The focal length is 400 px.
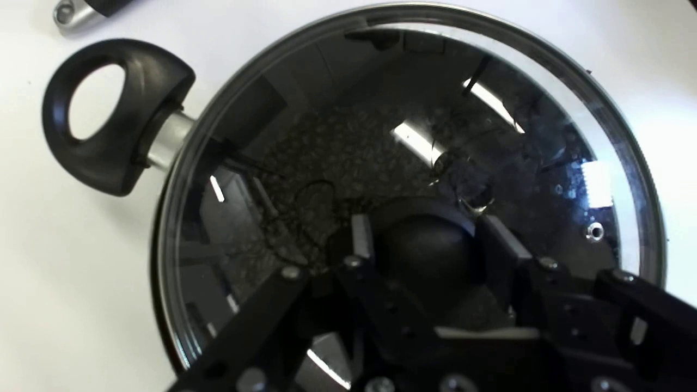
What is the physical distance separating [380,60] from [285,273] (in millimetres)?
156

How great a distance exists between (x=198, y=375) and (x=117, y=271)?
0.890 feet

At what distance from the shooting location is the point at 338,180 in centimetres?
21.6

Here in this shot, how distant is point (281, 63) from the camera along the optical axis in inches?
8.98

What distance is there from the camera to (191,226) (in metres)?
0.213

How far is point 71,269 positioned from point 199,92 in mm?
169

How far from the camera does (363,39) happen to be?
231 millimetres

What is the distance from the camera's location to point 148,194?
31.0cm

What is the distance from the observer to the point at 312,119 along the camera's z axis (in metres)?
0.224

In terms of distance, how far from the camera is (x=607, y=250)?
0.205 meters

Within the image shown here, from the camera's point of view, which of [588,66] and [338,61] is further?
[588,66]

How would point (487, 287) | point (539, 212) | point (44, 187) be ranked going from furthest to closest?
point (44, 187) → point (539, 212) → point (487, 287)

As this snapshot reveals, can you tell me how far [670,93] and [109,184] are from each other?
42.1 cm

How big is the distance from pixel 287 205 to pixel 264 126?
0.154ft

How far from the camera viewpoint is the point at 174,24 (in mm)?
317

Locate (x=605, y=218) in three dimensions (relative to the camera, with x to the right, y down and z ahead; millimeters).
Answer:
(133, 12, 207)

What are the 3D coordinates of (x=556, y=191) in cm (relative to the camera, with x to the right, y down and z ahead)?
(11.0, -0.2, 21.0)

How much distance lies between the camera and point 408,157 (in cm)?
21.5

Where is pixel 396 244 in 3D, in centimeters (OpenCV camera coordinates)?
(2.0, 1.9, 16.0)

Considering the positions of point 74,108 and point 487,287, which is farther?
point 74,108

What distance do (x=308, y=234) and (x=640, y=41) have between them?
0.315 meters

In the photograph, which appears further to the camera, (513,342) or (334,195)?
(334,195)

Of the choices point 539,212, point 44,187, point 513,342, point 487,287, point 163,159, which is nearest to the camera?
point 513,342
